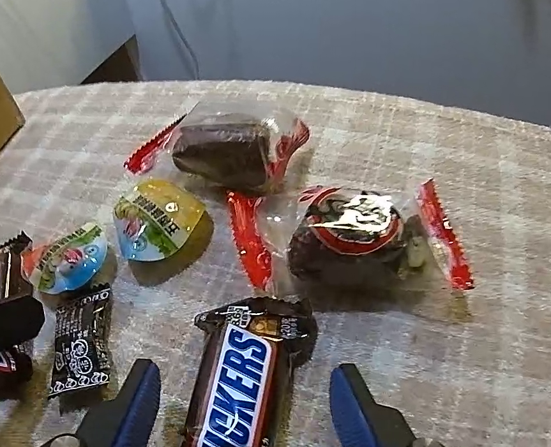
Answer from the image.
Give me the range from the camera to the spot at pixel (354, 377).
A. 0.066m
B. 0.100m
C. 0.234m
D. 0.153m
Answer: B.
closest to cam between the spot at pixel (88, 38) and the spot at pixel (500, 34)?
A. the spot at pixel (88, 38)
B. the spot at pixel (500, 34)
Answer: B.
farther from camera: the spot at pixel (332, 196) or the spot at pixel (91, 125)?
A. the spot at pixel (91, 125)
B. the spot at pixel (332, 196)
Answer: A.
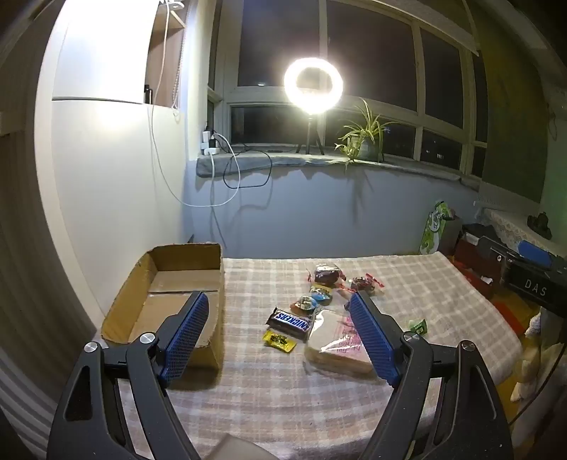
Give me the range from the camera to the spot at pixel (262, 373).
A. 0.536m
B. 0.362m
C. 0.244m
Answer: C.
closest to cam between the spot at pixel (110, 300) and the spot at pixel (341, 68)?
A. the spot at pixel (110, 300)
B. the spot at pixel (341, 68)
Answer: A.
farther from camera: the spot at pixel (216, 105) or the spot at pixel (228, 384)?
A. the spot at pixel (216, 105)
B. the spot at pixel (228, 384)
Answer: A.
